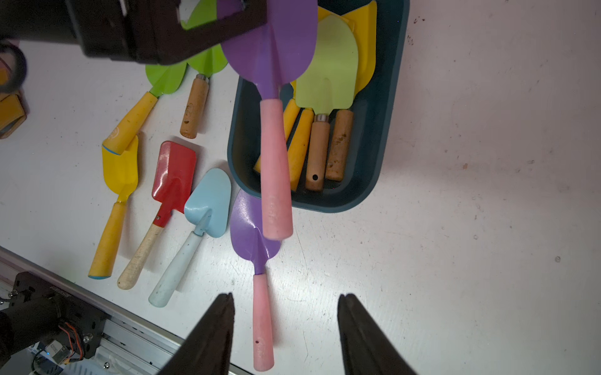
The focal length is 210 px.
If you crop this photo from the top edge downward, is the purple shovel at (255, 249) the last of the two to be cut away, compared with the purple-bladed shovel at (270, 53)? yes
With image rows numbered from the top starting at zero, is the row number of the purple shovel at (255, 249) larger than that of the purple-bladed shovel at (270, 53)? yes
